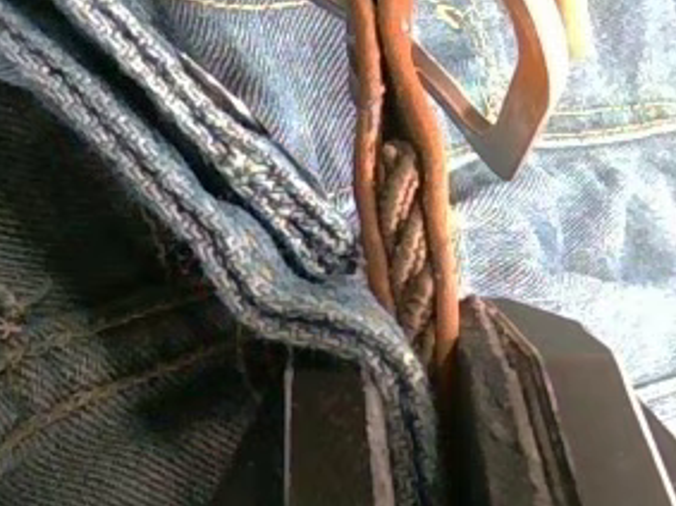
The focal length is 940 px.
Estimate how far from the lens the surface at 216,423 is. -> 98 mm.
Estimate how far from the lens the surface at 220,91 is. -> 85 mm.
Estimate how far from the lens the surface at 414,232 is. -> 85 mm.
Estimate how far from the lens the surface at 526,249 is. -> 154 mm.
